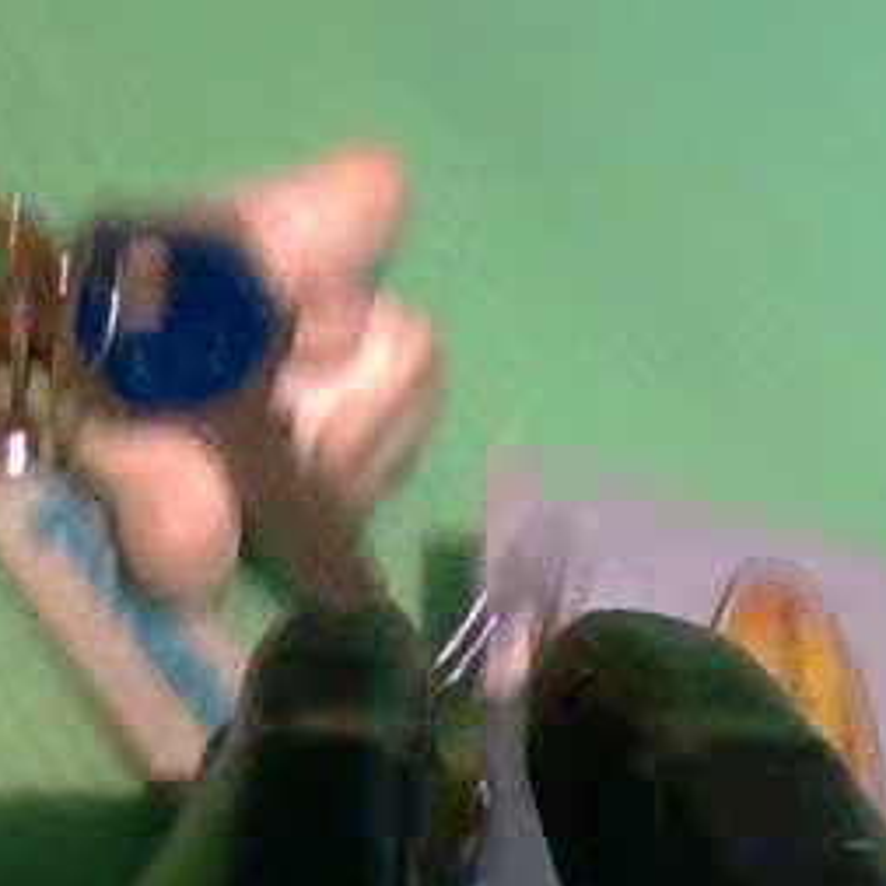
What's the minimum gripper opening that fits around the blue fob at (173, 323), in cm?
I'd say 1.9 cm.
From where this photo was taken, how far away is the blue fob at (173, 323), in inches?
Its depth is about 5.1 in.
